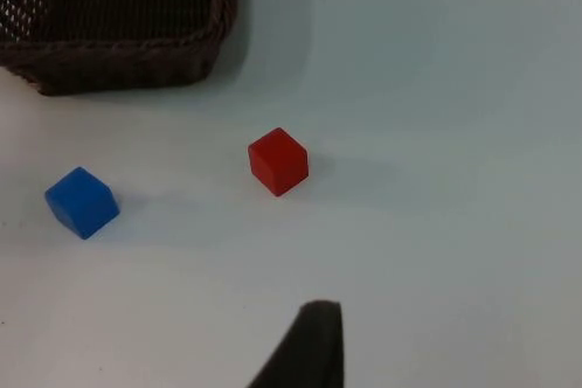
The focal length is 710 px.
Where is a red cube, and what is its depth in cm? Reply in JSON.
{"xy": [278, 160], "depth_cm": 47.6}
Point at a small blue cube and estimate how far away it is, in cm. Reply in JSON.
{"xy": [82, 202], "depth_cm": 45.7}
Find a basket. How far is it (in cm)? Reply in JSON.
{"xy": [118, 69], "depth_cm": 52.4}
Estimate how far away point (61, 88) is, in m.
0.548
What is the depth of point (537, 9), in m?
0.622
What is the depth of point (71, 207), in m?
0.455
